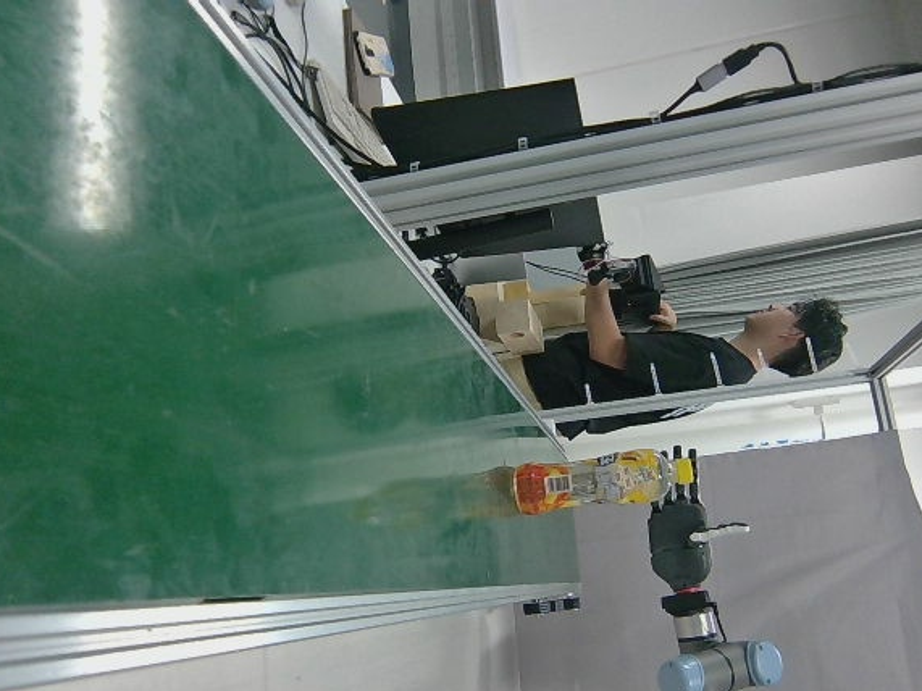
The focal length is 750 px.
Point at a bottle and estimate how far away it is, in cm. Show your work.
Pixel: (638, 475)
Edge pixels: (591, 459), (595, 501)
Size in pixels = √((595 − 591)² + (501 − 459)²) = 42 px
Physical size ≈ 5.7 cm
Depth = focal length × physical size ÷ size in pixels = 750 × 5.7 ÷ 42 = 101.8 cm
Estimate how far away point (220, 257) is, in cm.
30.6
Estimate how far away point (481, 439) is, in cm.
78.4
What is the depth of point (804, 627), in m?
1.626
